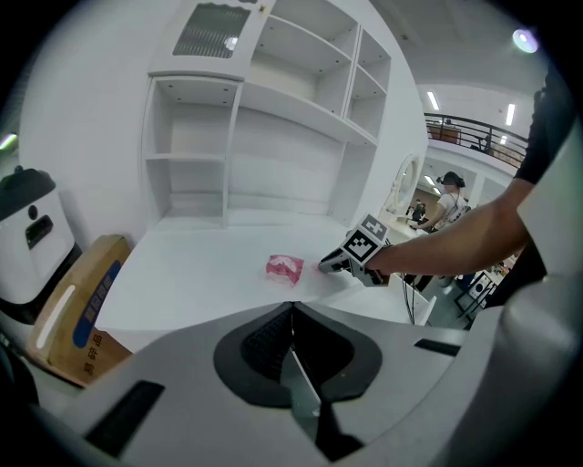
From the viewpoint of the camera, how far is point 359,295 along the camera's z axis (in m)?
0.506

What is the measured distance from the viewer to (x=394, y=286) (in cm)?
54.0

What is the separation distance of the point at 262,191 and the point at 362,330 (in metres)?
0.757

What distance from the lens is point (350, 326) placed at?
0.062m

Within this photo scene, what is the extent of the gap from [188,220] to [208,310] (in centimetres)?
42.2

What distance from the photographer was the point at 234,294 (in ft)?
0.869

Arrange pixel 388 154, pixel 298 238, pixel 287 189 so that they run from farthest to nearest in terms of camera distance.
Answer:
1. pixel 388 154
2. pixel 287 189
3. pixel 298 238

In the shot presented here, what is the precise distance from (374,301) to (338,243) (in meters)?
0.298

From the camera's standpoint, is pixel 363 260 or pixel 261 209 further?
pixel 261 209

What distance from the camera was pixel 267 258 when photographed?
39.9cm

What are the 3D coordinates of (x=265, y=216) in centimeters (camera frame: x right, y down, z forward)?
(-12.4, -9.1, 67.1)

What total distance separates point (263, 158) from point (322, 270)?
1.988 ft

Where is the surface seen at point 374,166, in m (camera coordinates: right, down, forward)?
(0.485, -0.395, 0.673)

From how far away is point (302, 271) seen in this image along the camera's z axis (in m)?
0.380

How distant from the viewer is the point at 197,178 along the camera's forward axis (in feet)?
1.803

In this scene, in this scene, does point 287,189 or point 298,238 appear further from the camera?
point 287,189

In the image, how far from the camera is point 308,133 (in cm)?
66.5

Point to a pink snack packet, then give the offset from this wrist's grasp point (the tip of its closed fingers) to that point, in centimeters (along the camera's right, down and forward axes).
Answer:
[285, 267], offset (-2.0, 2.6, 21.9)

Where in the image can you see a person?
(450, 197)
